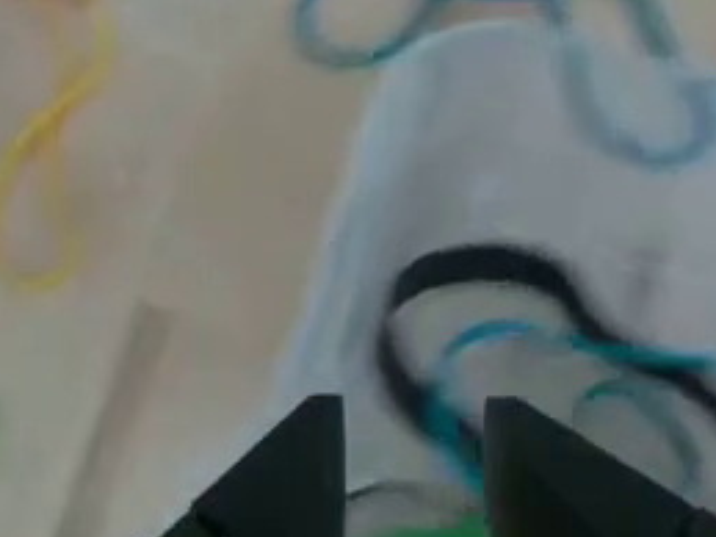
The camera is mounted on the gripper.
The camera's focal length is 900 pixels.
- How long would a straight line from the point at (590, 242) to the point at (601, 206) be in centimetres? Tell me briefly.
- The point at (601, 206) lies at a distance from the point at (590, 242) of about 1 centimeter.
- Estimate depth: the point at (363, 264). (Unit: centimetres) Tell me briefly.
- The distance from the camera to the point at (363, 264) is 24 centimeters.
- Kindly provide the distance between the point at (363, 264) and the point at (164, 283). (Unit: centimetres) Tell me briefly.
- The estimated distance from the point at (164, 283) to the point at (363, 264) is 5 centimeters.
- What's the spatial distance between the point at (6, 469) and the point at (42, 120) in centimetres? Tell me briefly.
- The distance of the point at (6, 469) from the point at (42, 120) is about 10 centimeters.
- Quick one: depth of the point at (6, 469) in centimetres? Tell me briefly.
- The point at (6, 469) is at a depth of 22 centimeters.
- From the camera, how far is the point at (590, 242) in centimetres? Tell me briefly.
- From where the picture was taken, the point at (590, 242) is about 24 centimeters away.
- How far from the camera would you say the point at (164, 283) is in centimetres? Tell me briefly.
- The estimated depth of the point at (164, 283) from the camera is 24 centimeters.
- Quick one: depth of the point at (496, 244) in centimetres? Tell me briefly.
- Relative to the camera, the point at (496, 244) sits at a depth of 24 centimeters.
